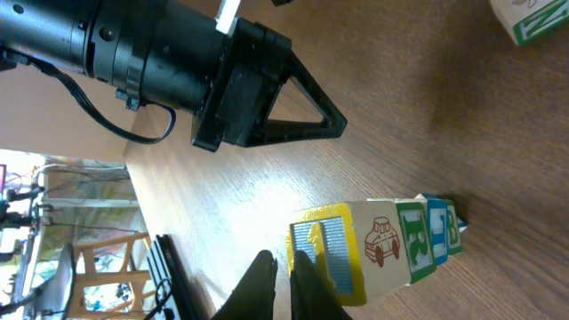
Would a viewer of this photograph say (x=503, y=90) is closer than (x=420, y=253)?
No

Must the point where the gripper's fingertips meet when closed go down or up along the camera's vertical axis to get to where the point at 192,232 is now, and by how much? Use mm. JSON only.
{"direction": "down", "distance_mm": 78}

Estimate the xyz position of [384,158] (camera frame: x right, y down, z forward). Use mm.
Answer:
(85, 0, 238)

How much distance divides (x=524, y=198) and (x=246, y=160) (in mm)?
276

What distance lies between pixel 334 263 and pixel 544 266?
0.156m

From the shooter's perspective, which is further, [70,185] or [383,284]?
[70,185]

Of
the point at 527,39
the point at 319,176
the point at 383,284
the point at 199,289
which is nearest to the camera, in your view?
the point at 383,284

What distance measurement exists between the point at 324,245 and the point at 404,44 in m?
0.212

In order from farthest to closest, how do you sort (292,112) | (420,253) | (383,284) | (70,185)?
(70,185)
(292,112)
(420,253)
(383,284)

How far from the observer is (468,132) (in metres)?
0.197

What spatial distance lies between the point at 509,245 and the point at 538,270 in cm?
1.7

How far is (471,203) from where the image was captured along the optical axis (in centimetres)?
19.1

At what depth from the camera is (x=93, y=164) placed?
6.869 feet

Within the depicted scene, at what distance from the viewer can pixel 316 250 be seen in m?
0.092

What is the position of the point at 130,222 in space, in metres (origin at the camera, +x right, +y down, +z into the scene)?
(-1.183, 0.496, 2.237)

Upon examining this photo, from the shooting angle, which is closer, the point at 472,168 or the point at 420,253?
the point at 420,253

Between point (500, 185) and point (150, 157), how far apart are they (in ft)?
1.933

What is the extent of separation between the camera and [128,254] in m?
2.036

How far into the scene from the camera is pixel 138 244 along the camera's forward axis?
6.831 feet

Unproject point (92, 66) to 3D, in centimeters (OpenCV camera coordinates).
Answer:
(-9.4, -4.6, 14.2)

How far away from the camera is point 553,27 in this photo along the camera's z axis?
0.173m

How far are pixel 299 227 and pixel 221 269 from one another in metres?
0.317

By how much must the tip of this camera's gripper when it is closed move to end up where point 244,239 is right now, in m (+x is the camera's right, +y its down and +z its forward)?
(-0.046, 0.064, 0.259)

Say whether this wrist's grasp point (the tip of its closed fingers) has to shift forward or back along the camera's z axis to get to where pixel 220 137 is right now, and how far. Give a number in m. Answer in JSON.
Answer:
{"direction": "forward", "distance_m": 0.051}

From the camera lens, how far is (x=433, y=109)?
21.6cm

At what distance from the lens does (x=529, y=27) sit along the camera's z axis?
6.74 inches

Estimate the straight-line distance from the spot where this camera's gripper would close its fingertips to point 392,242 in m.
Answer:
0.038
